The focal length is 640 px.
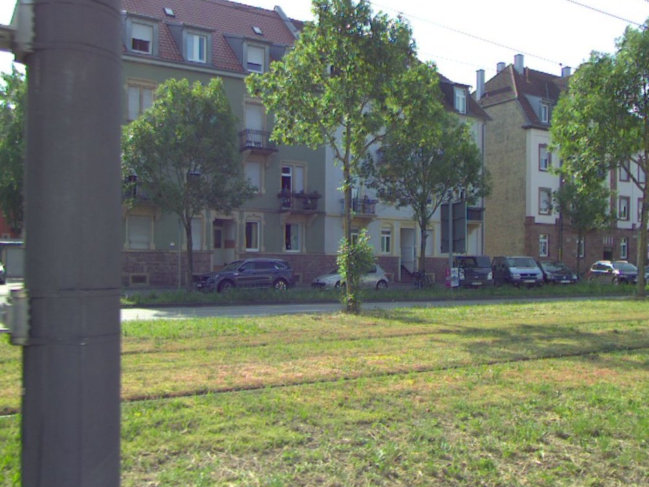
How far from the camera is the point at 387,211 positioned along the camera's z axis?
44145 mm

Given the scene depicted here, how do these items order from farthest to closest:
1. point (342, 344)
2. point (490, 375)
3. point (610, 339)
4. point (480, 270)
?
point (480, 270), point (610, 339), point (342, 344), point (490, 375)

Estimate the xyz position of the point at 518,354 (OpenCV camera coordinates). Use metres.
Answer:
(2.58, 1.42, 8.68)

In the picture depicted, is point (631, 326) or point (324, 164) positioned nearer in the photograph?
point (631, 326)

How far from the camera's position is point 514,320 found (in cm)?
1345

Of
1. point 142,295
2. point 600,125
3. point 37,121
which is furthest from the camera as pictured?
point 600,125

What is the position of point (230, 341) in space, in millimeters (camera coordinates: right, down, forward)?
(-1440, 1435, 9566)

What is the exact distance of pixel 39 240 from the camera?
6.25 feet

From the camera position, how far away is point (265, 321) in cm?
1250

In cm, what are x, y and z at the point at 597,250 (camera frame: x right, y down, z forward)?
(2366, 63, 5706)

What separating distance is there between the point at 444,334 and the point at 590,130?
16151 mm

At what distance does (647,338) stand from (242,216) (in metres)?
29.4

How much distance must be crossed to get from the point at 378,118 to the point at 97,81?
1447cm

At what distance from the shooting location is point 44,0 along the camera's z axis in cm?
190

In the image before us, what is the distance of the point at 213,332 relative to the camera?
34.8 feet

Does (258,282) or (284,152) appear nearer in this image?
(258,282)

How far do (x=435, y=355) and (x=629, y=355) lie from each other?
8.45 feet

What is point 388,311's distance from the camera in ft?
49.8

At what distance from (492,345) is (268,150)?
99.2 ft

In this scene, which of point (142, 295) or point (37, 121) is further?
point (142, 295)

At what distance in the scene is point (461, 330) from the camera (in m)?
11.4

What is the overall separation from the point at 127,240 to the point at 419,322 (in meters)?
25.2

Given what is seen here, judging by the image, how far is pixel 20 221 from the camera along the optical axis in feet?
6.32
